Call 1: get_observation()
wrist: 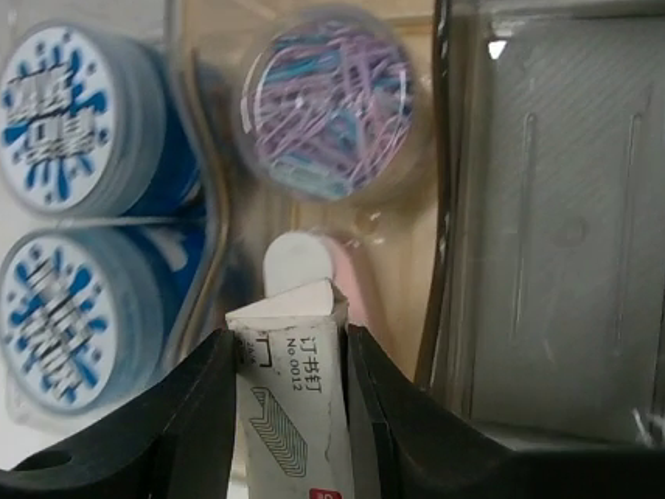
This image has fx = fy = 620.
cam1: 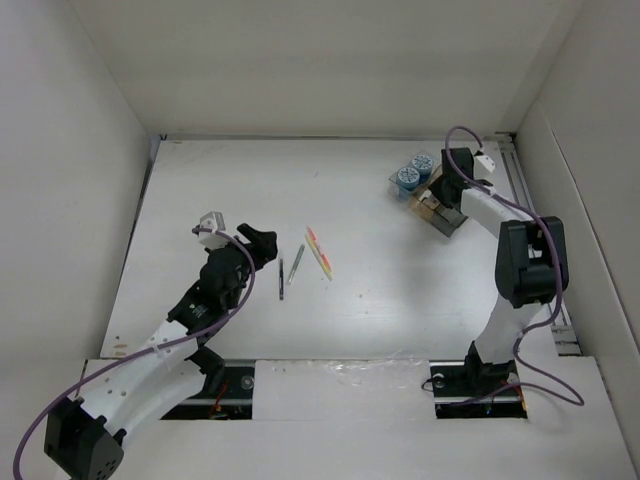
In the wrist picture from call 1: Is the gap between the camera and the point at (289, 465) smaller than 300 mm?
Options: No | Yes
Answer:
Yes
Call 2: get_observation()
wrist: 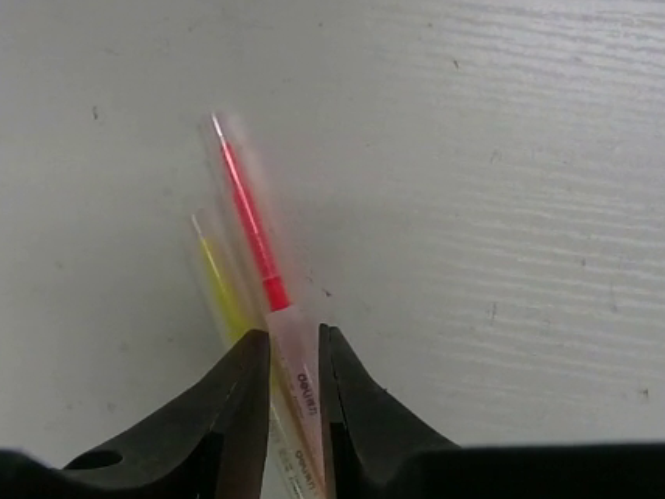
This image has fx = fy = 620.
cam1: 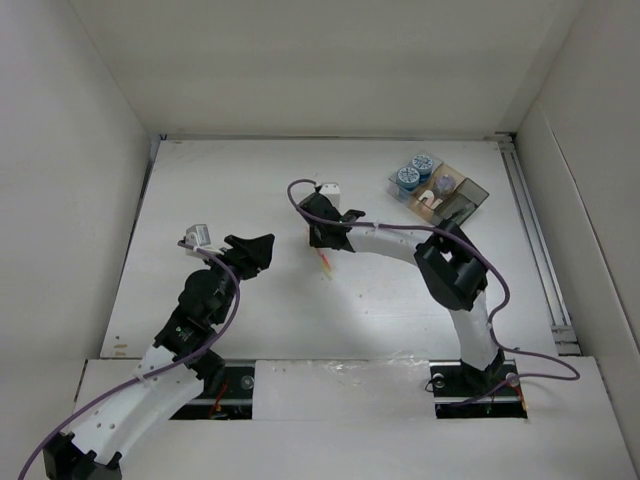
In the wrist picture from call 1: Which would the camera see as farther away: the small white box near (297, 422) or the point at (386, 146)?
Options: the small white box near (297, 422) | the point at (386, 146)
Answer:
the point at (386, 146)
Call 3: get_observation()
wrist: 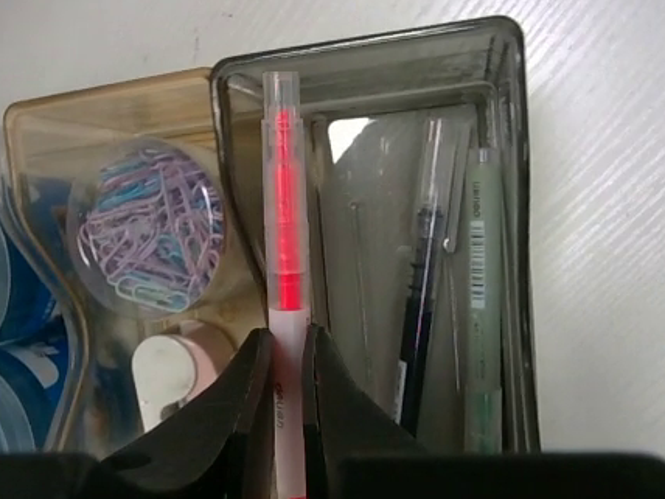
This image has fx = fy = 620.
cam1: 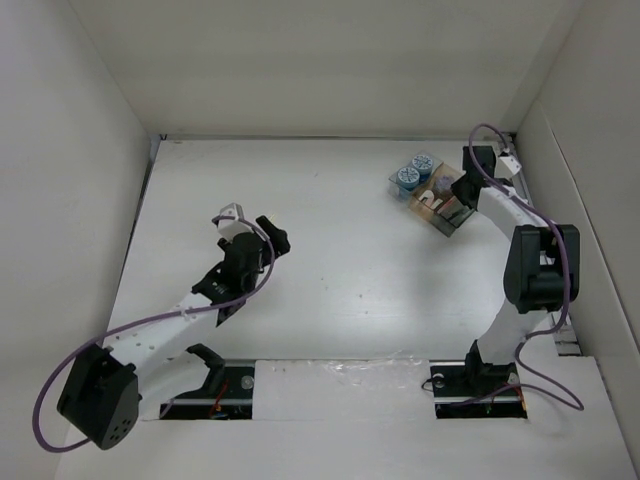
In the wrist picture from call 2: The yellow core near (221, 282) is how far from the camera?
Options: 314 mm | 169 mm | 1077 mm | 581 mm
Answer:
169 mm
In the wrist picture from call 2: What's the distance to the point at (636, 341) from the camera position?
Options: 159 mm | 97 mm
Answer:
159 mm
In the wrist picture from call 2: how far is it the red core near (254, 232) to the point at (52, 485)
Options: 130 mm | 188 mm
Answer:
130 mm
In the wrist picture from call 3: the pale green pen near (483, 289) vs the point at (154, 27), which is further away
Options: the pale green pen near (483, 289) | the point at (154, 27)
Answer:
the point at (154, 27)
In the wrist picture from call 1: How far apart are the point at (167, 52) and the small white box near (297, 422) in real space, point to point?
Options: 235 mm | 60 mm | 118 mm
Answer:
118 mm
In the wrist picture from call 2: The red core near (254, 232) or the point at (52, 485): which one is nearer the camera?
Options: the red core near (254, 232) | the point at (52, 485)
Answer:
the point at (52, 485)
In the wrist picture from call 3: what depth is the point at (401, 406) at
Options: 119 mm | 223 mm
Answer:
223 mm
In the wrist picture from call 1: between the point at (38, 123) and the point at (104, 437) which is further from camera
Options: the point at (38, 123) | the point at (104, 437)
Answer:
the point at (38, 123)
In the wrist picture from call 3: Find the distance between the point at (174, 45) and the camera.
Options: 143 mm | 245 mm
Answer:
245 mm
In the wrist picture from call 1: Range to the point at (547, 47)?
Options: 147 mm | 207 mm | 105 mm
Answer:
207 mm
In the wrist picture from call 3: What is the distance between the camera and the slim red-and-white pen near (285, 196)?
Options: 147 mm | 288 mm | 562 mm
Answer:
147 mm
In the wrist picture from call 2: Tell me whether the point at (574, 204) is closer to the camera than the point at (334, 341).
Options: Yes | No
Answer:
No
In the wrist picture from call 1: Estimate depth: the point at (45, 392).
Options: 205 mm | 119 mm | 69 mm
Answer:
205 mm
